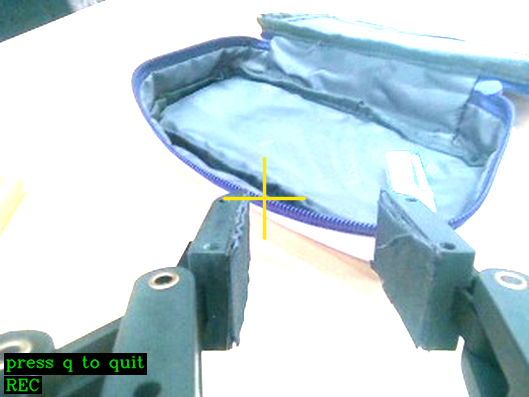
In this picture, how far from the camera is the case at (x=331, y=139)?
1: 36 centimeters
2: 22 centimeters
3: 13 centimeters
2

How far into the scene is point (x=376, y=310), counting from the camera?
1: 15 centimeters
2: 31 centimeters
1

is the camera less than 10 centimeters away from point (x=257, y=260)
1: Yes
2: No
2

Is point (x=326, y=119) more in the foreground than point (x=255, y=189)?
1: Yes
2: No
2

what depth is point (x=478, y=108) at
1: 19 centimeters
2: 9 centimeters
1

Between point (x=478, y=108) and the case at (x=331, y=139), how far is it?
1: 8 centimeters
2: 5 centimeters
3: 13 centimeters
1

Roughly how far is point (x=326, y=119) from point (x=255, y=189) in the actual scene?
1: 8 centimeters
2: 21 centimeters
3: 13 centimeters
1

